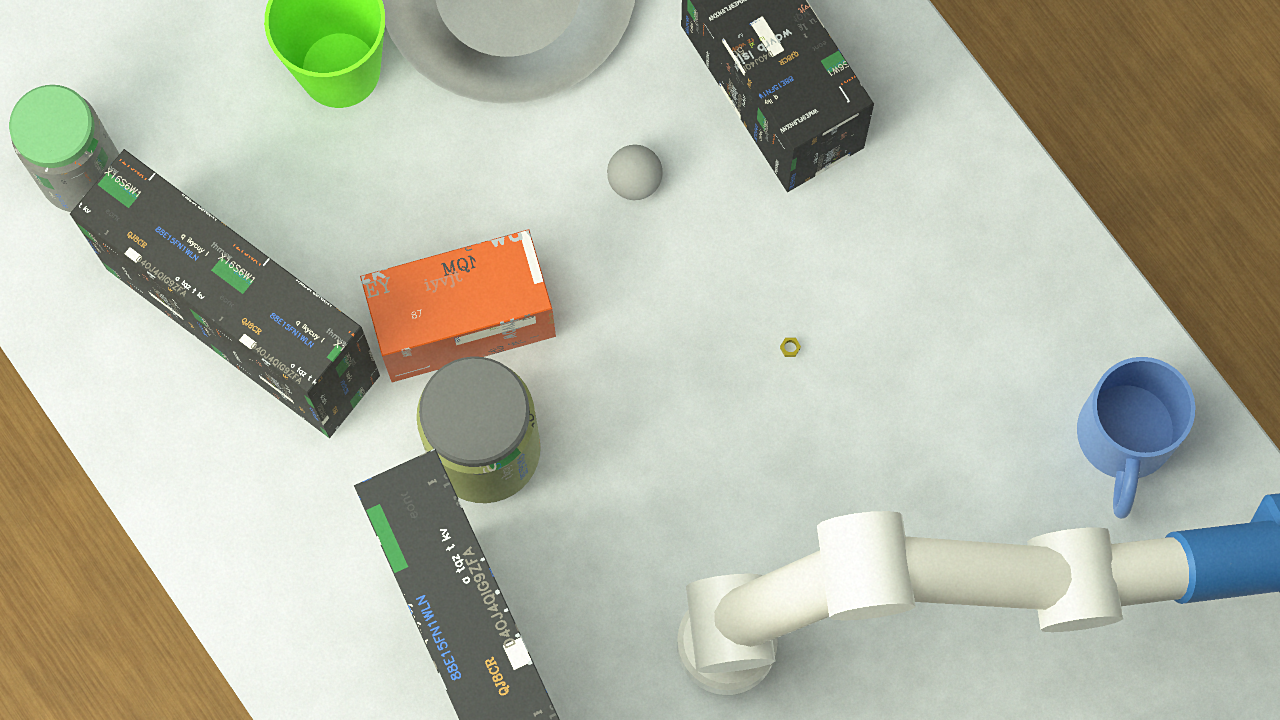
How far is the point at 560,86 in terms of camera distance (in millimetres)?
2147

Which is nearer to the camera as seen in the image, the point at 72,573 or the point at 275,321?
the point at 275,321

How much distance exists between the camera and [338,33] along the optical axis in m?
2.173

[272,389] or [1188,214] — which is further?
[1188,214]

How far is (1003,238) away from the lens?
7.016 ft

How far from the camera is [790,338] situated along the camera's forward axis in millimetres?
2114

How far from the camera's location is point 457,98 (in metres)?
2.165

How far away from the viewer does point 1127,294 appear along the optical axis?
212.8 cm

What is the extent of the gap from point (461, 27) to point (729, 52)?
220mm

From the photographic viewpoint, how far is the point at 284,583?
2.081 metres

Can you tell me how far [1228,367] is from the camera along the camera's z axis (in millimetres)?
2976

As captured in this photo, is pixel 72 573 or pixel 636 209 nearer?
pixel 636 209

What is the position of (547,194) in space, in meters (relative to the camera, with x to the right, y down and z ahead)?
(-0.067, -0.119, 2.147)

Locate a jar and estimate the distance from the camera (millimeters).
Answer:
(60, 143), 2033 millimeters

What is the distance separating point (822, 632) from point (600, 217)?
0.339 m

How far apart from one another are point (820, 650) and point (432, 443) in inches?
12.43

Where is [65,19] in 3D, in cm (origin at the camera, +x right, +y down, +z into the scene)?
(-42.1, -25.0, 218.1)

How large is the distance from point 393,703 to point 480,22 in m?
0.501

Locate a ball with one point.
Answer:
(634, 172)
